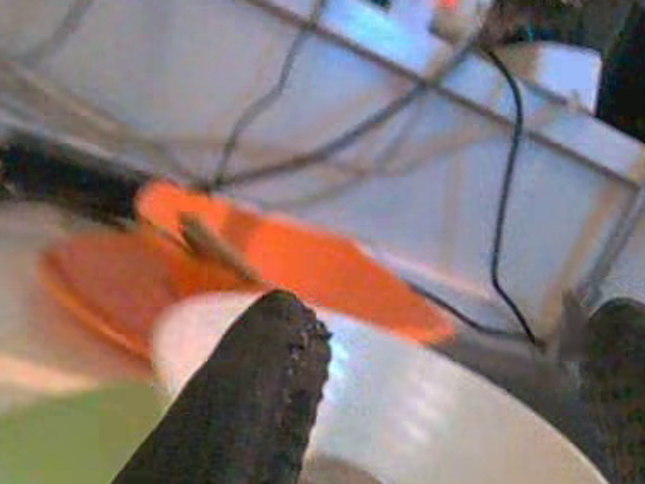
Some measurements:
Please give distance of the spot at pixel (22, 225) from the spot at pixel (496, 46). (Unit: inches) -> I get 16.8 in.
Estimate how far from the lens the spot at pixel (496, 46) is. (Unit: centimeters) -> 62.9 cm.
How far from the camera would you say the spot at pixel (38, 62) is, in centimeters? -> It's about 55.9 cm away.
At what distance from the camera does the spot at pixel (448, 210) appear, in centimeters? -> Approximately 65.9 cm.
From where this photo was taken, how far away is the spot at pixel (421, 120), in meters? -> It's roughly 0.620 m from the lens.
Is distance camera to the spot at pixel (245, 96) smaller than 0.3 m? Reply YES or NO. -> NO
